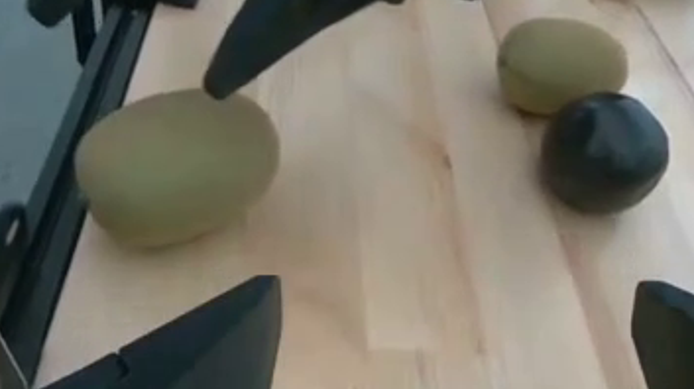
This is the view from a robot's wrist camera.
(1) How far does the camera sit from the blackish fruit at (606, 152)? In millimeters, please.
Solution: 270 millimeters
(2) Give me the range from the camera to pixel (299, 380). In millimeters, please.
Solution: 215 millimeters
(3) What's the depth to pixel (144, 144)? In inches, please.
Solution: 8.7 inches
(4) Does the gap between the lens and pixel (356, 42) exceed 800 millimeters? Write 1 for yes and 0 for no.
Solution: 0
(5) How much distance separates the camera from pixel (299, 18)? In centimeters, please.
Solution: 20.7 centimeters
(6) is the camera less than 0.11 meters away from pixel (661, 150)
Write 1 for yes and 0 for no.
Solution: 0
